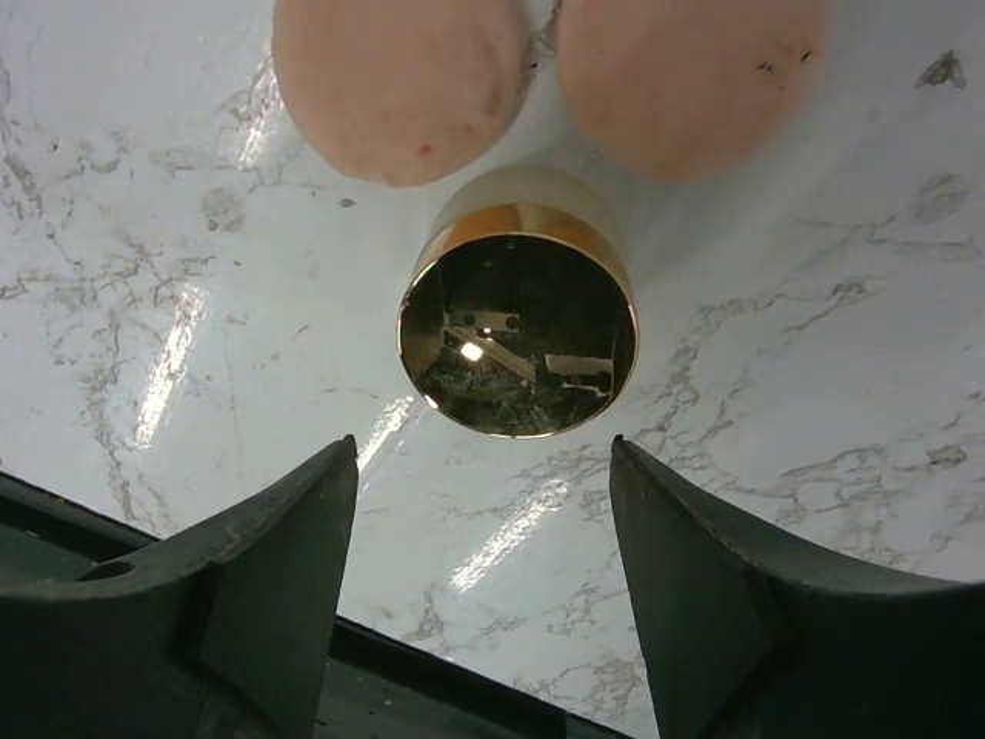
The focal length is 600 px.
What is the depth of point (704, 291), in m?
0.18
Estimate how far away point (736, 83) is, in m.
0.13
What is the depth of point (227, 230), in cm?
17.8
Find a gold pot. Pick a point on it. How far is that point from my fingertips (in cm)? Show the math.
Where the fingertips would meet: pixel (481, 455), depth ≈ 14.9 cm
Gold pot: pixel (517, 331), depth ≈ 13.6 cm
Forward = object depth − fingertip depth = 13.6 − 14.9 = -1.3 cm
Right of the fingertips ≈ 0.8 cm
Down from the fingertips ≈ -3.0 cm
Total distance = √(forward² + right² + down²) = √((-1.3)² + 0.8² + (-3.0)²) = 3.4 cm
